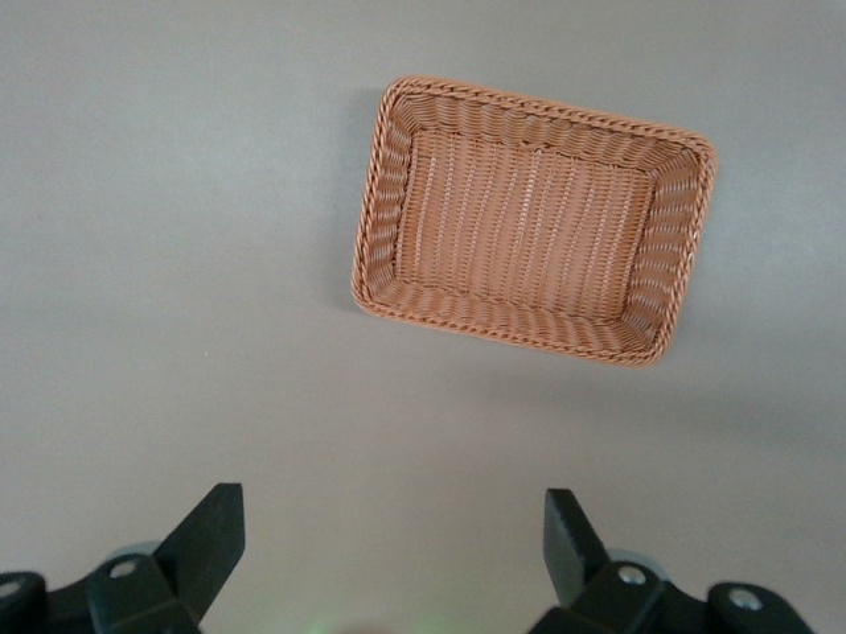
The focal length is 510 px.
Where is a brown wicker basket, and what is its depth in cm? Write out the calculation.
Pixel: (526, 221)
Opposite edges: (365, 188), (692, 255)
Span in pixels = sqrt((692 - 365)^2 + (255 - 188)^2) = 334 px
Physical span ≈ 34.2 cm
Distance = focal length * physical span / span in pixels = 510 * 34.2 / 334 = 52.2 cm
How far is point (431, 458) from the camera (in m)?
0.633
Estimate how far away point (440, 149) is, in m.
0.566
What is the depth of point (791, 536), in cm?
64.1
